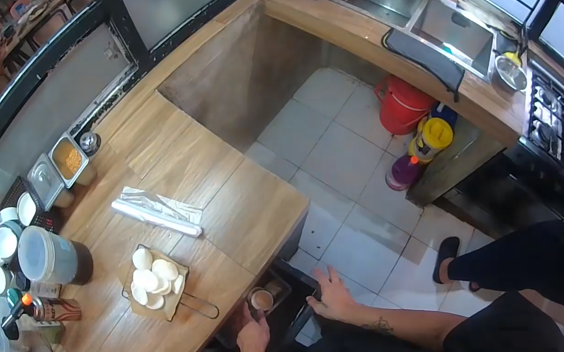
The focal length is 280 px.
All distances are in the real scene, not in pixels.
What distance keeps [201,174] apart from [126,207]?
226mm

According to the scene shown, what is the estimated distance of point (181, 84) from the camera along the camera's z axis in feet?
3.05

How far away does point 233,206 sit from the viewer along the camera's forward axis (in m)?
0.69

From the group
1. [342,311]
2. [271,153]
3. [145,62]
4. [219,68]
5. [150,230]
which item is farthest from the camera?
[271,153]

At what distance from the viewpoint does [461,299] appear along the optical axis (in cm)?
130.4

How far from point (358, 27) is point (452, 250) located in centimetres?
136.7

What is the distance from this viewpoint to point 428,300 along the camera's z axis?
135.9 cm

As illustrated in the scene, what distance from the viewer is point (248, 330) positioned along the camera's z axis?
2.082ft

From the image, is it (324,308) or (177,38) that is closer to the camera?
(324,308)

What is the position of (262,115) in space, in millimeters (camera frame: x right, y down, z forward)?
(-116, -355, 1639)

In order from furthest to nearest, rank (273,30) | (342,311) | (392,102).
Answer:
(392,102)
(273,30)
(342,311)

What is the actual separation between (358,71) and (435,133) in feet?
2.66

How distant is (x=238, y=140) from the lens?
1568 millimetres

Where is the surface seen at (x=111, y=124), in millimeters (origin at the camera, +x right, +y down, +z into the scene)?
(-553, -151, 781)

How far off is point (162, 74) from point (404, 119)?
1.31 m

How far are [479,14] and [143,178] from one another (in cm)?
158.3

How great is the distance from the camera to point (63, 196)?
70.3 cm

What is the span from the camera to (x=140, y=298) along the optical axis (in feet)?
1.89

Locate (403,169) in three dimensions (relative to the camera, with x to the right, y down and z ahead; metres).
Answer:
(0.669, -0.022, 1.454)

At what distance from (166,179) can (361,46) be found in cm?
77.7

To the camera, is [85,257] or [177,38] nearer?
[85,257]

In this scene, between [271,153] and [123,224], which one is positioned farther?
[271,153]

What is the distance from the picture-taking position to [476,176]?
4.027 ft
